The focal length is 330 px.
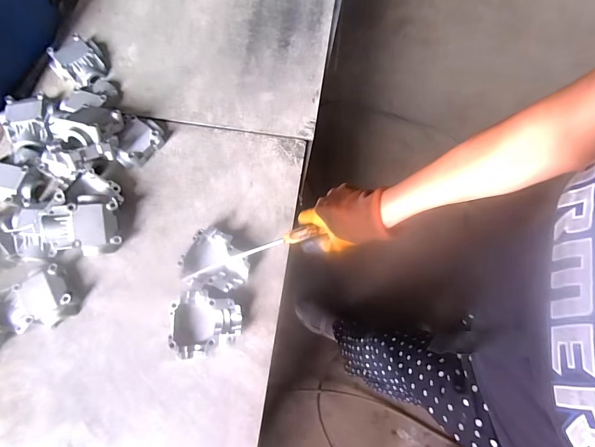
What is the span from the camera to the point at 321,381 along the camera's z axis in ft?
3.542

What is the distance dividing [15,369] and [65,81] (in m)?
0.739

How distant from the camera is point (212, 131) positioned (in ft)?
2.941

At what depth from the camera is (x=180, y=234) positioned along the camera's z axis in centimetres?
79.9

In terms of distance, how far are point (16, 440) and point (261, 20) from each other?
120.1cm

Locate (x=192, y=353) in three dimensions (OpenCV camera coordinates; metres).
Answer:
(-0.221, 0.273, 0.698)

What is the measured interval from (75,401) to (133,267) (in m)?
0.290

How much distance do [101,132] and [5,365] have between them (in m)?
0.546

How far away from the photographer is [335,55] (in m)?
1.502

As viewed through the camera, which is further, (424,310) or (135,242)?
(424,310)

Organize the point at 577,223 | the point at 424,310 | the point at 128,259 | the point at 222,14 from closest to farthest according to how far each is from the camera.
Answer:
the point at 577,223
the point at 128,259
the point at 222,14
the point at 424,310

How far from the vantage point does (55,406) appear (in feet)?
2.246

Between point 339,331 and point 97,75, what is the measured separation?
1014mm

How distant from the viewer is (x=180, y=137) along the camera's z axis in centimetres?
89.0

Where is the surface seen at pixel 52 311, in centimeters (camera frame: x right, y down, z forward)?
(-52.6, 18.9, 71.3)

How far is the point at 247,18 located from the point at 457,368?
1.067 m

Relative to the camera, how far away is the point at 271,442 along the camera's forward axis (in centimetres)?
107.2

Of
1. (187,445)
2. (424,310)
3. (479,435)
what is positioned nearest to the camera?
(479,435)

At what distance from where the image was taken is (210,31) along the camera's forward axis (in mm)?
1011

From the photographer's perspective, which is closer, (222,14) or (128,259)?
(128,259)

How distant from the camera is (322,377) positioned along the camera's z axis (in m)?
1.088

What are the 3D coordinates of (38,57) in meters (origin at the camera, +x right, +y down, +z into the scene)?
(-0.740, -0.474, 0.945)

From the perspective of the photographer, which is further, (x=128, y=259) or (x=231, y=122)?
(x=231, y=122)
